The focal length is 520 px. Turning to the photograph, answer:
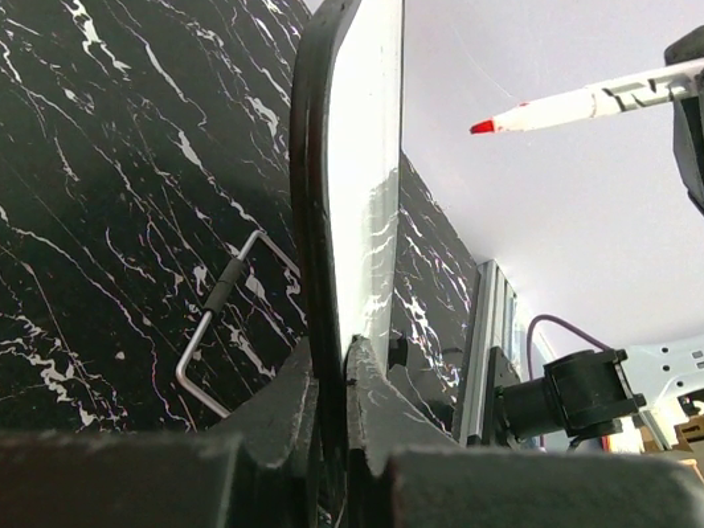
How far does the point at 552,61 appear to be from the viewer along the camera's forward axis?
0.693 metres

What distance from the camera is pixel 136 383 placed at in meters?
0.262

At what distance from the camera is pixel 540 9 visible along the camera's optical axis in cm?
66.6

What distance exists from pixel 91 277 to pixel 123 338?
36mm

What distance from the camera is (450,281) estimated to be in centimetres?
67.5

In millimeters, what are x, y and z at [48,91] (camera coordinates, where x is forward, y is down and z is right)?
(293, -99, -175)

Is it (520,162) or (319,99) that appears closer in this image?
(319,99)

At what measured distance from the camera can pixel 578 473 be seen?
0.108 feet

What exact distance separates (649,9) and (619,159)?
188mm

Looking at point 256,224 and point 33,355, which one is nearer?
point 33,355

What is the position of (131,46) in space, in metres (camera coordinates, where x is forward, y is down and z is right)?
(0.366, -0.154, -0.157)

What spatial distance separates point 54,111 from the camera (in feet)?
0.954

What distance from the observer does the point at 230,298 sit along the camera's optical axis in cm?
34.3

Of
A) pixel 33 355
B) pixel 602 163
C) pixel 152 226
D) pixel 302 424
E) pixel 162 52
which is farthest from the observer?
pixel 602 163

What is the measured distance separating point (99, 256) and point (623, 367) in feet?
1.695

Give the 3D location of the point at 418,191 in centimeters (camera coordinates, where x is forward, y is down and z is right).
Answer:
(71.5, -9.9, 9.1)

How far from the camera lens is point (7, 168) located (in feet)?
0.833

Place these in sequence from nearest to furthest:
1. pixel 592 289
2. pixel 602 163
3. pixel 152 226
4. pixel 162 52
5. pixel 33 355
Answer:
1. pixel 33 355
2. pixel 152 226
3. pixel 162 52
4. pixel 602 163
5. pixel 592 289

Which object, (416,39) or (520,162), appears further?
(520,162)

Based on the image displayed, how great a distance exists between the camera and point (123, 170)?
314 mm

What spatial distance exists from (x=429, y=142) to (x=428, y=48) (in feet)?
0.431

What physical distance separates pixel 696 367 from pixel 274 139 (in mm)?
473

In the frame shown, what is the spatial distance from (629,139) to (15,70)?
71.7 cm
